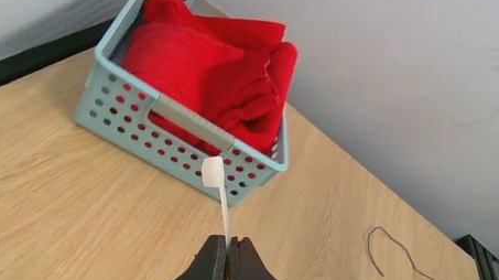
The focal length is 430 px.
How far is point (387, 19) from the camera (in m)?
0.70
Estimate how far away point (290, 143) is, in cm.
65.8
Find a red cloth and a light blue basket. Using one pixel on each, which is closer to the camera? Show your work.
Red cloth: pixel (227, 67), depth ~ 54.1 cm
Light blue basket: pixel (117, 104), depth ~ 39.2 cm
Comparison: 39.2 < 54.1
Closer: light blue basket
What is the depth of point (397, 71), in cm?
74.3
